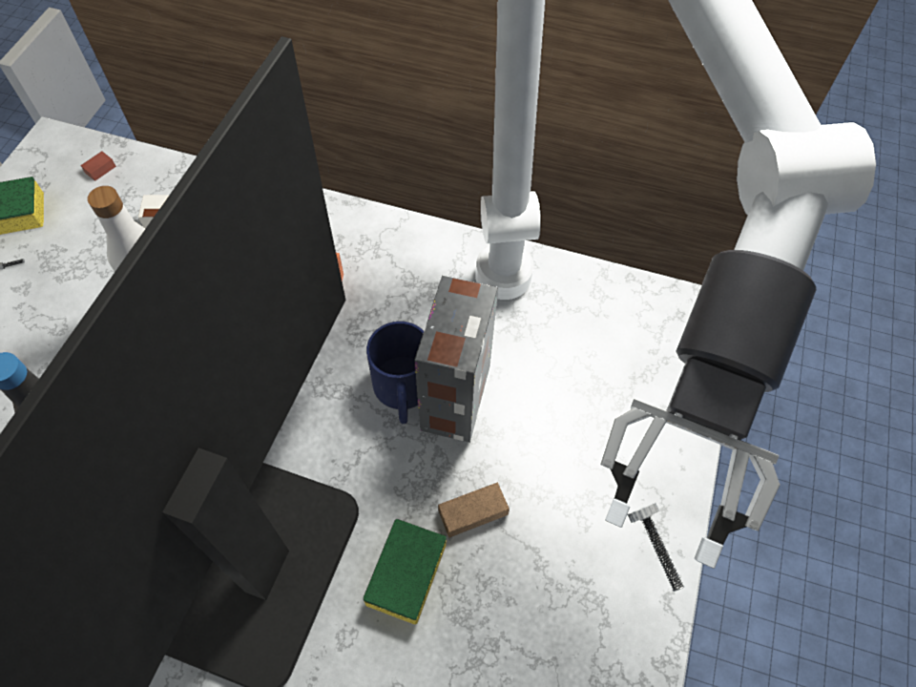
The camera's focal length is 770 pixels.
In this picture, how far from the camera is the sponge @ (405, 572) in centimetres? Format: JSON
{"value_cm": 80.1}

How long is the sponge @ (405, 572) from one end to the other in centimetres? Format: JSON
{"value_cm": 9.3}

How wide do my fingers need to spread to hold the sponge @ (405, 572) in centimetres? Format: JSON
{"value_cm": 6.1}

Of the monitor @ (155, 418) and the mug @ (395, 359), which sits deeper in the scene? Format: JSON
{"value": "mug"}

